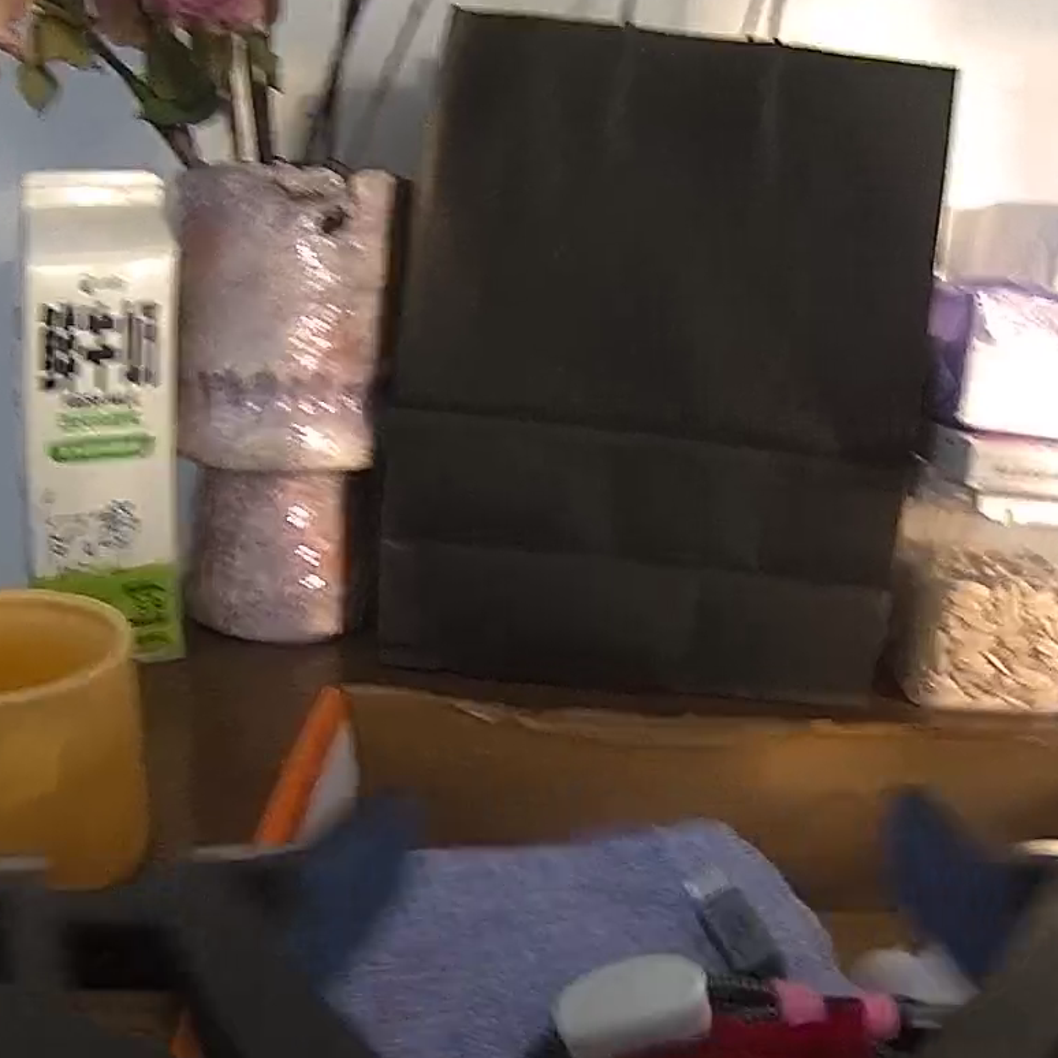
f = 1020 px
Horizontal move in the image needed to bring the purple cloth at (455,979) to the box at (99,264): left.
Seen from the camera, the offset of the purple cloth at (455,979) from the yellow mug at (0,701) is 14.3 cm right, 4.2 cm down and 5.6 cm back.
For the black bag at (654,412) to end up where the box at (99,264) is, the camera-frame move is 24.6 cm left, 6.1 cm up and 8.7 cm back.
